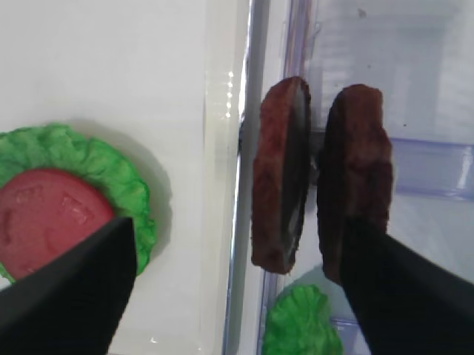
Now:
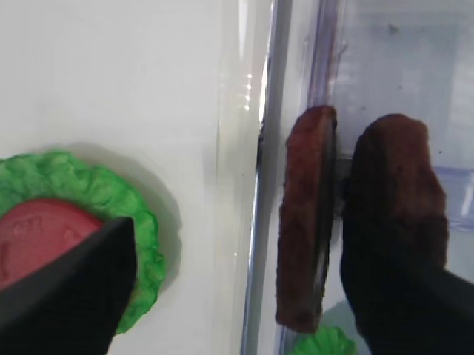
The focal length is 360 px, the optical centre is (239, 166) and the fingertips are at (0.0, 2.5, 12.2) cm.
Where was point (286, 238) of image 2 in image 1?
[258, 186]
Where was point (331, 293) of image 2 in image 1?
[308, 258]
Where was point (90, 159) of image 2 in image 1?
[87, 132]
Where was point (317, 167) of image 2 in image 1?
[285, 125]
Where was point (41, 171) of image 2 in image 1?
[42, 143]
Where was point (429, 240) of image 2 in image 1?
[377, 182]
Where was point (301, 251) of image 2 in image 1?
[271, 197]
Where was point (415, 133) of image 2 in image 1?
[371, 98]
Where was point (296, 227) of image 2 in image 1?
[266, 177]
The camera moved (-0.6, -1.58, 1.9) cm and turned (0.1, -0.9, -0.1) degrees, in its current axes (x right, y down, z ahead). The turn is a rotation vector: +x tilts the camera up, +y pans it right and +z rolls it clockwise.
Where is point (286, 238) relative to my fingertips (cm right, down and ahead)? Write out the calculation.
Same point in image 1: (258, 186)
Lens distortion: small
With the camera's turn undone = (258, 186) rotated by (-0.1, 0.9, 0.1) degrees = (264, 187)
Shift in y = 187 - 238 = -51 px
Pixels from centre = 187 - 166 = 21 px
Depth = (focal length · move down - pixels from centre · move ahead) / shift = (360 · (-1.58) - 21 · 1.9) / (-51) = (-568.8 - 39.9) / (-51) = -608.7 / (-51) = 11.9 cm
Right of the camera = (x - centre x) · depth / focal length = (286 - 239) · 11.9 / 360 = 1.6 cm
Down from the camera = (y - centre y) · depth / focal length = (238 - 166) · 11.9 / 360 = 2.4 cm
Offset = (right, down, depth) - fingertips = (1.6, 2.4, 11.9) - (0.0, 2.5, 12.2) = (1.6, -0.1, -0.3) cm
Between the fingers? yes
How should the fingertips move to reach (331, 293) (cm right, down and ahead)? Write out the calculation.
Same point in image 1: (308, 258)
Lens distortion: small
With the camera's turn undone = (308, 258) rotated by (-0.1, 0.9, 0.1) degrees = (314, 259)
Shift in y = 259 - 293 = -34 px
Pixels from centre = 259 - 166 = 93 px
Depth = (focal length · move down - pixels from centre · move ahead) / shift = (360 · (-1.58) - 93 · 1.9) / (-34) = (-568.8 - 176.7) / (-34) = -745.5 / (-34) = 21.9 cm
Right of the camera = (x - centre x) · depth / focal length = (331 - 239) · 21.9 / 360 = 5.6 cm
Down from the camera = (y - centre y) · depth / focal length = (293 - 166) · 21.9 / 360 = 7.7 cm
Offset = (right, down, depth) - fingertips = (5.6, 7.7, 21.9) - (0.0, 2.5, 12.2) = (5.6, 5.2, 9.7) cm
Between the fingers? no
